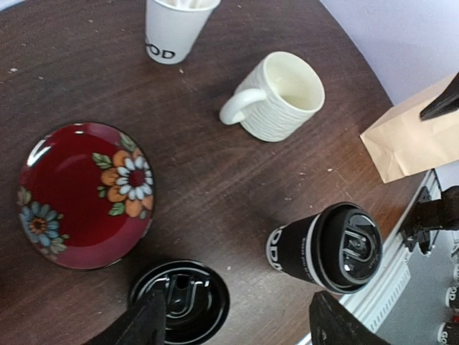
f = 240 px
The approach depth from the fingertips to the cream mug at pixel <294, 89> is about 288 millimeters.
In the gripper's forward direction, the gap from the tips to the white paper coffee cup at pixel <173, 28> measures 220 millimeters.
Relative to the gripper, the white paper coffee cup at pixel <173, 28> is on the left.
To center on the cream mug, the arm must translate right.
The gripper's remaining advance to be level with the red flowered plate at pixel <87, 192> is 134 millimeters.
